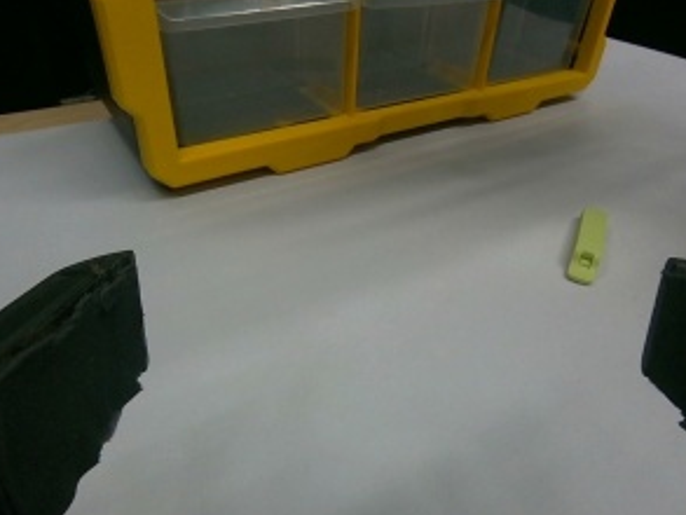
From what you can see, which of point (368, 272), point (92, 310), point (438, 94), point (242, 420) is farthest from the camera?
point (438, 94)

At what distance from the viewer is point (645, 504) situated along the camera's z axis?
0.536 ft

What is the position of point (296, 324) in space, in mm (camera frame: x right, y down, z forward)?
(-20, 29, 221)

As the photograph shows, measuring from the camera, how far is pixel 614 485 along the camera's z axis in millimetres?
168

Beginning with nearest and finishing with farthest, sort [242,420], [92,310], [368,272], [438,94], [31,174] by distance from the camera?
[92,310]
[242,420]
[368,272]
[31,174]
[438,94]

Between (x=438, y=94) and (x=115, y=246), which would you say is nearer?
(x=115, y=246)

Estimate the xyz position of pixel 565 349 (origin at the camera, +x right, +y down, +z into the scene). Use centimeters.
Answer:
(9.5, 3.9, 21.5)

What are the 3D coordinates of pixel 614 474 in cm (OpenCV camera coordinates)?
(9.2, 7.4, 17.1)

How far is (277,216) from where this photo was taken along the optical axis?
0.287 metres

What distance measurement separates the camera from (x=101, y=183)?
1.008 feet

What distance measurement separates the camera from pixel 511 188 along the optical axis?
32.4 centimetres

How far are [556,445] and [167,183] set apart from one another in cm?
23.4

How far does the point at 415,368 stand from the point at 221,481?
0.276 ft

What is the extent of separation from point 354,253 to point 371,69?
0.144m

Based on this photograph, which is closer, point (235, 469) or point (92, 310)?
point (92, 310)

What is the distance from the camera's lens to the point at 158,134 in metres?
0.271

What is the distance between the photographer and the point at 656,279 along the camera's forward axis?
10.03 inches

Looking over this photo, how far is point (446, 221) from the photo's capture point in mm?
291

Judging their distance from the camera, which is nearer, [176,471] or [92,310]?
[92,310]

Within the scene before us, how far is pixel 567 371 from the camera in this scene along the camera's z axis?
20.7cm

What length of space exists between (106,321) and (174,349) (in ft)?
0.451

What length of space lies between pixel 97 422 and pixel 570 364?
7.42 inches

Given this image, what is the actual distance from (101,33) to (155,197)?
92mm
